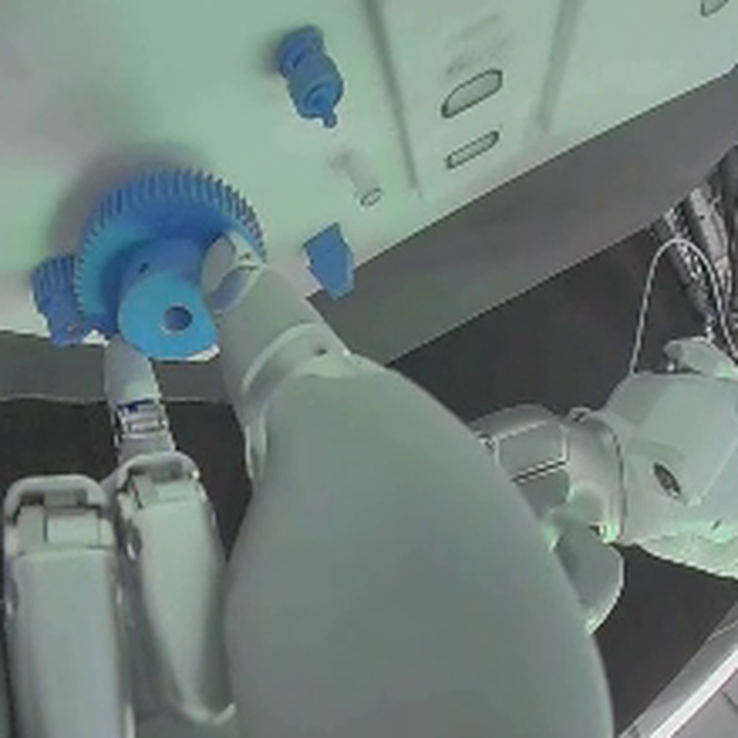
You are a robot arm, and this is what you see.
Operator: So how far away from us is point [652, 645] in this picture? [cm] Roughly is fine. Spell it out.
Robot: one hundred fourteen centimetres
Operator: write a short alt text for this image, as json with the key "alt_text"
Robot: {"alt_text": "a pale robotic hand holding a blue toothed gear at the edge of a light surface, with other blue parts nearby"}
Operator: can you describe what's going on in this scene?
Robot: a light-colored robotic hand is gripping a blue gear with a thick hub near the edge of a pale surface. a few other blue parts sit around it, and the surface has some slots or recesses in it. another pale robotic part and some cables show up on the right against a dark background.
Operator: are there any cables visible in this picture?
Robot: yes, there are some cables over on the right side.
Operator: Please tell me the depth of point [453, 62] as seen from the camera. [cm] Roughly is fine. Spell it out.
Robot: fourteen centimetres
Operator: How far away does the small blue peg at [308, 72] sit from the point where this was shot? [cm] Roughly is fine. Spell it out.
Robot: eleven centimetres
